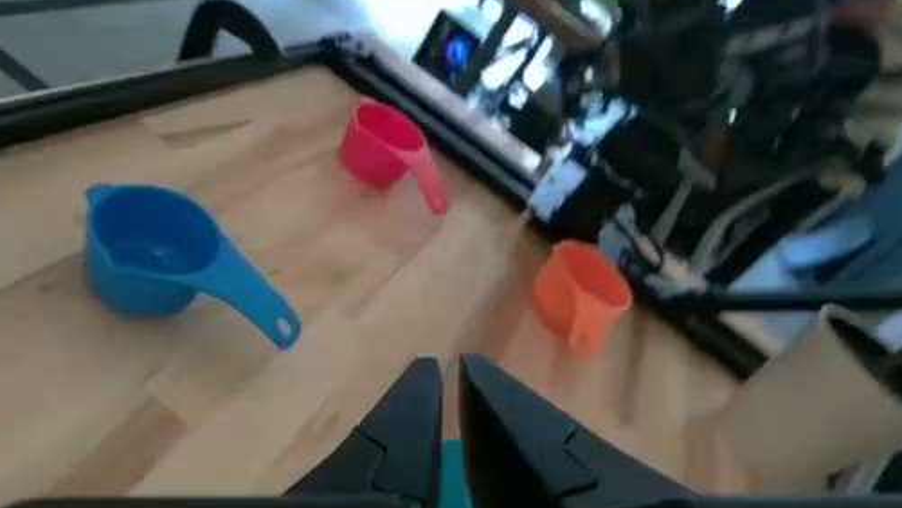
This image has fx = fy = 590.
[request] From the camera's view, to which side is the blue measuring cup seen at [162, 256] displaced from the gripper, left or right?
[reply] left
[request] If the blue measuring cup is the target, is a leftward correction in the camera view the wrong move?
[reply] no
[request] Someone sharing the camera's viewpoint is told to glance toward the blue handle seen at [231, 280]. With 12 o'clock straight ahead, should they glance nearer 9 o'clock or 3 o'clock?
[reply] 9 o'clock
